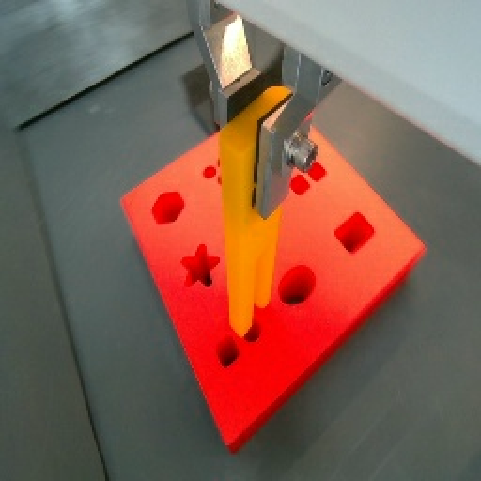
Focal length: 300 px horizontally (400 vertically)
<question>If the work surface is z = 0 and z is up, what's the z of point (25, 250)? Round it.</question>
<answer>Approximately 1 inch</answer>
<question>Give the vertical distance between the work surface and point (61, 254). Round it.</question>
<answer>Approximately 0 inches</answer>
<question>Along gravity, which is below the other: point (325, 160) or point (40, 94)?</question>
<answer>Point (40, 94)</answer>
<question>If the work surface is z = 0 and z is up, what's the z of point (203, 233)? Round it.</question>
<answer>Approximately 2 inches</answer>
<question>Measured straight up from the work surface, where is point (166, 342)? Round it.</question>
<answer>Approximately 0 inches</answer>
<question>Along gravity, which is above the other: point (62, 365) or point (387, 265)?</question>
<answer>Point (387, 265)</answer>
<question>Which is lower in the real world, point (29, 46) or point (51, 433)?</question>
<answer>Point (51, 433)</answer>
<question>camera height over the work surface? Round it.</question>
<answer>Approximately 12 inches</answer>
